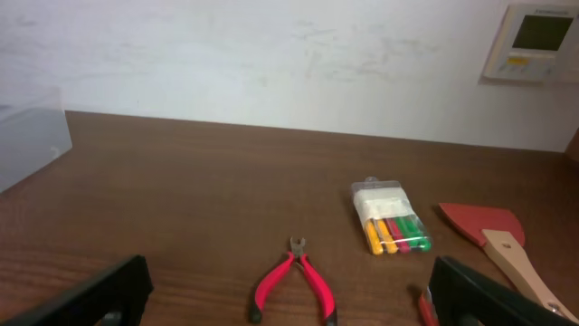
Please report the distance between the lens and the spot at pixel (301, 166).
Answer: 0.498m
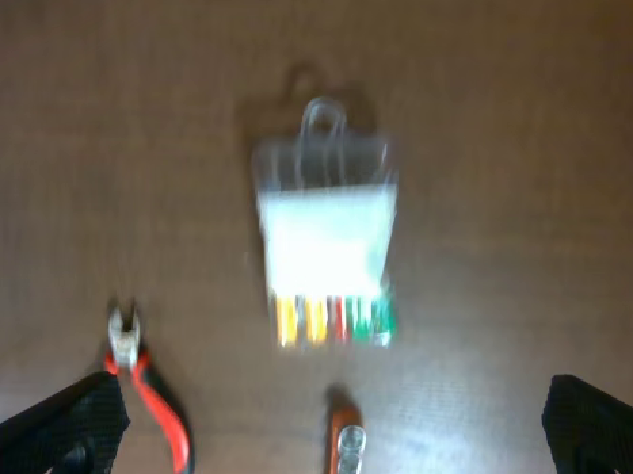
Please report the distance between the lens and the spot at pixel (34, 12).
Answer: 0.221m
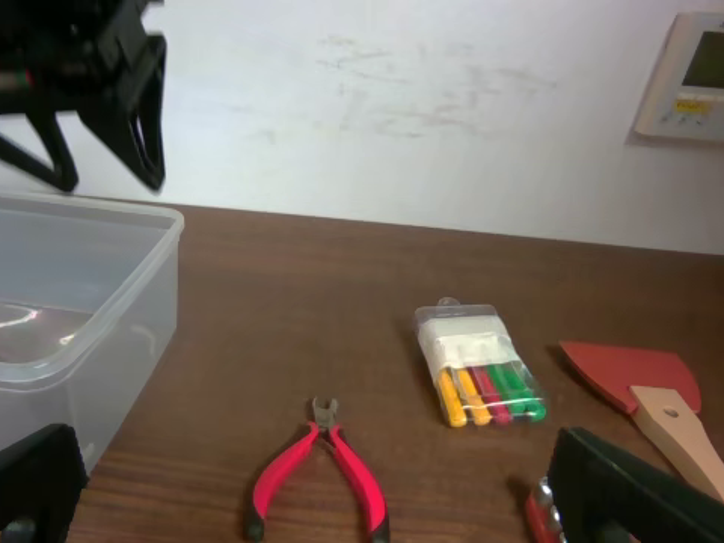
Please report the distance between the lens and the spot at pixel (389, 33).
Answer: 0.540m
